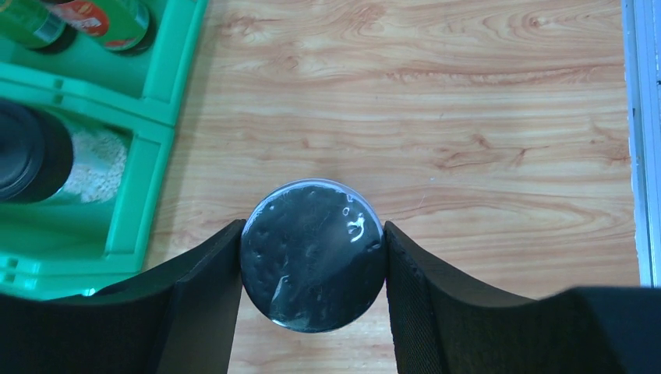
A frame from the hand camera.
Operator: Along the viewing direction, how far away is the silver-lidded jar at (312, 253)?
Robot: 12.4 cm
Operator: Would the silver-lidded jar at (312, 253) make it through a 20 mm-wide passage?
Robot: No
